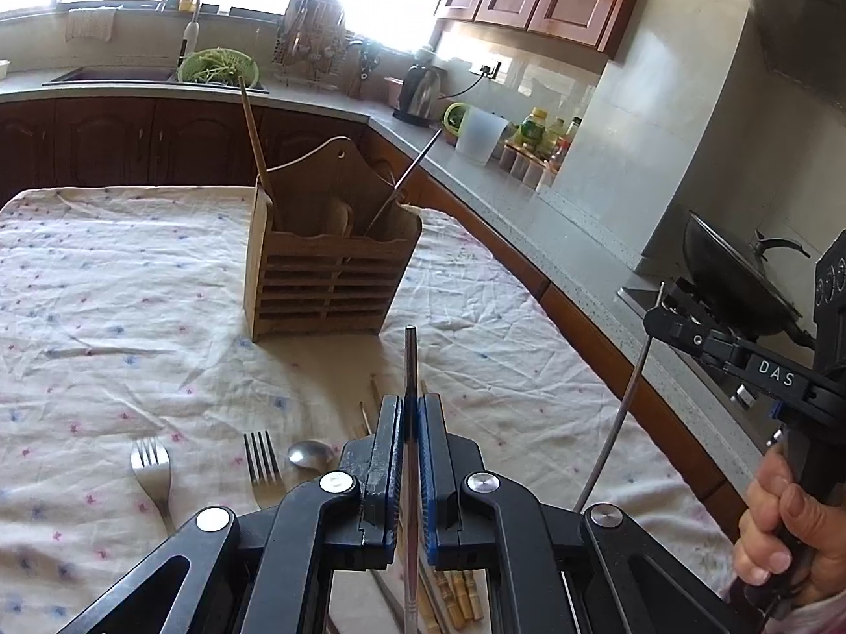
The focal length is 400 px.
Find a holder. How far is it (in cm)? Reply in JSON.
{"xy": [330, 274], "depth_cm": 35.3}
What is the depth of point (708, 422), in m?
0.41
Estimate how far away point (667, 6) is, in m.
0.62
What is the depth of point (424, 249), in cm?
64.1
